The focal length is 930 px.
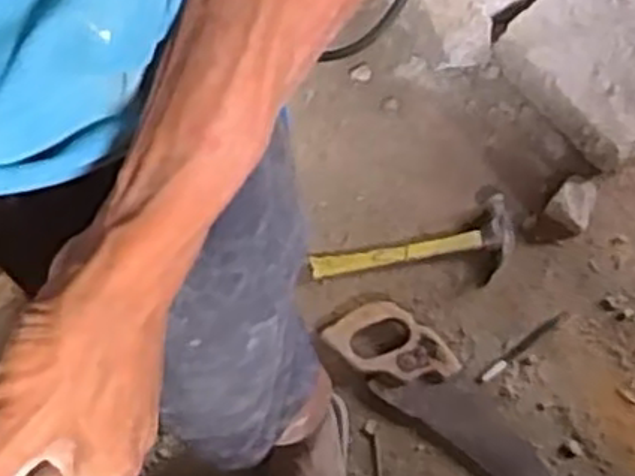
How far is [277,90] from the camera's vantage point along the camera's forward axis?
33.7cm

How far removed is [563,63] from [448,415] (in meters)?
0.514

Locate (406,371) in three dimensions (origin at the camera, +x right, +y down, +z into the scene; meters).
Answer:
(0.117, 0.176, 1.212)

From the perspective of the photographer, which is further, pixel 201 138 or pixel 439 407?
pixel 439 407

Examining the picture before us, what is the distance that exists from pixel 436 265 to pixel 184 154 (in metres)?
0.990

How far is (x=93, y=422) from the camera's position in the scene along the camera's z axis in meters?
0.348

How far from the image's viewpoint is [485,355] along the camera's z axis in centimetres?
124.2

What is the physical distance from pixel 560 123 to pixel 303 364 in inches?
30.15

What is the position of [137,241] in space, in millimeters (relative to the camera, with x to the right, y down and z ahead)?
(-66, 1, 340)

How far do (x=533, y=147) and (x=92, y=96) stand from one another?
1.056 m

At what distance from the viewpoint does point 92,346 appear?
0.339 metres

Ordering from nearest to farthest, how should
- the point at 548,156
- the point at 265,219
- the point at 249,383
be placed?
the point at 265,219 < the point at 249,383 < the point at 548,156

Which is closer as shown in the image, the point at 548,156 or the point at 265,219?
the point at 265,219

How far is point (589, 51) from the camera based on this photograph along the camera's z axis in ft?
4.313

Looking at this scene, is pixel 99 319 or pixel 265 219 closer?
pixel 99 319

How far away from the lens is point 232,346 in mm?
552

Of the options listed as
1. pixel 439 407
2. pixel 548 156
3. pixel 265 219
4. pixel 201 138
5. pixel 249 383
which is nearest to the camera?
pixel 201 138

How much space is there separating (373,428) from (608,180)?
519 mm

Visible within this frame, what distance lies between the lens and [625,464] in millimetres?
1194

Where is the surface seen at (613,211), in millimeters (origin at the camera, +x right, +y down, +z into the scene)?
(431, -38, 1349)

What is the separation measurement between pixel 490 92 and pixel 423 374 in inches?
17.66

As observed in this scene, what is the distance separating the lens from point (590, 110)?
1.288m

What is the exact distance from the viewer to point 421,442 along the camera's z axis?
3.963 feet
